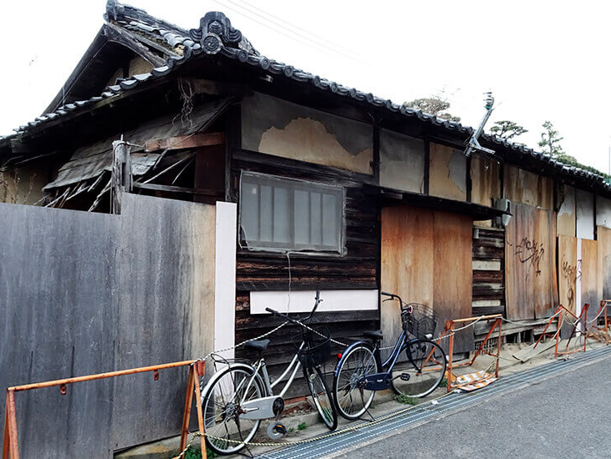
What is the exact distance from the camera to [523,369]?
30.9 ft

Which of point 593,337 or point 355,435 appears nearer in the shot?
point 355,435

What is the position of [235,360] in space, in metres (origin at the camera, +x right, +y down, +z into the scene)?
(-0.78, 1.46, 5.45)

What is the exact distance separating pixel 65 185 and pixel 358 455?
6152 mm

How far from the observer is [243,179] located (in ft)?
20.1

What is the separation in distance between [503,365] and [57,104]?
11662mm

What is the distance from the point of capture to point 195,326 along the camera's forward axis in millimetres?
5491

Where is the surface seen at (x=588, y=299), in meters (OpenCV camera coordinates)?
(8.06, 1.98, 13.28)

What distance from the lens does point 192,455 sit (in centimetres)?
511

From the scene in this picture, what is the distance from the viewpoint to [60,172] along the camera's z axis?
341 inches

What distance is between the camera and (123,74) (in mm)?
10531

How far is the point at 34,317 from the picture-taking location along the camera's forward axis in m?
4.41

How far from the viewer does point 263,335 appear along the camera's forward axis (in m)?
6.05

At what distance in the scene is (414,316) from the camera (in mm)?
8125

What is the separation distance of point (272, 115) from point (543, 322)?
29.0 ft

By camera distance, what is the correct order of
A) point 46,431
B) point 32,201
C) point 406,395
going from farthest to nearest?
point 32,201 → point 406,395 → point 46,431

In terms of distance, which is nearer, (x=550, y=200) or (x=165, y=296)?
(x=165, y=296)

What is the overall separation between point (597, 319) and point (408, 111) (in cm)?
978

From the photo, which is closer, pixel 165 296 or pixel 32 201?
pixel 165 296

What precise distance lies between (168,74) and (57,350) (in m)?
2.93

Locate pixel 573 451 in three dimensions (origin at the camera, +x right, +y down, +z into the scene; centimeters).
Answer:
(300, 249, 525)

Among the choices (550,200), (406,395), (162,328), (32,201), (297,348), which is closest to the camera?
(162,328)

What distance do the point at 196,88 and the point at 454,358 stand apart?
6.78 meters
